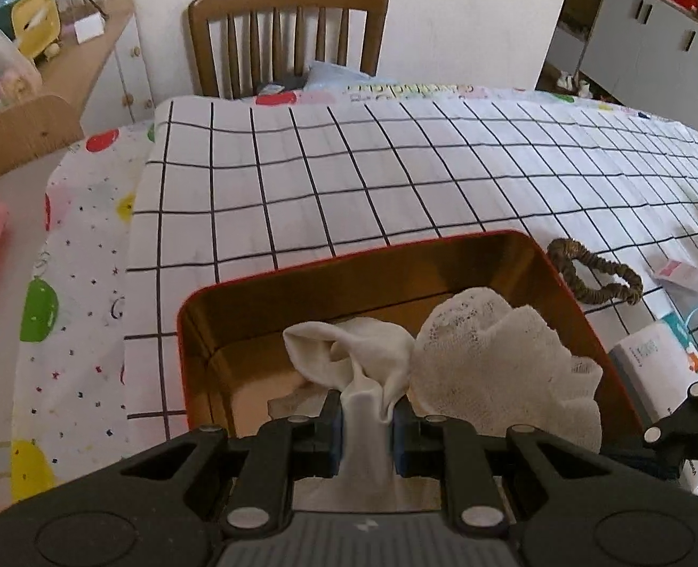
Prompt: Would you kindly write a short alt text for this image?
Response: A robotic gripper grasping white fabric in an open container on a covered table.

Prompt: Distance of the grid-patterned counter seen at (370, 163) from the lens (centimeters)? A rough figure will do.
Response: 32 centimetres

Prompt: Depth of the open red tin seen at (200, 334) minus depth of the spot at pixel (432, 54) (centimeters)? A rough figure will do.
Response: -88 centimetres

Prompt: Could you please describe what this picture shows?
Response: A black gripper holds a piece of white cloth over an open, red-rimmed container with another pale cloth in it, on a table with a white and black grid-patterned cover, with a wooden chair behind.

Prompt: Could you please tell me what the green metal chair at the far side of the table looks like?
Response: The chair there is actually brown and appears to be wooden, with a slatted back.

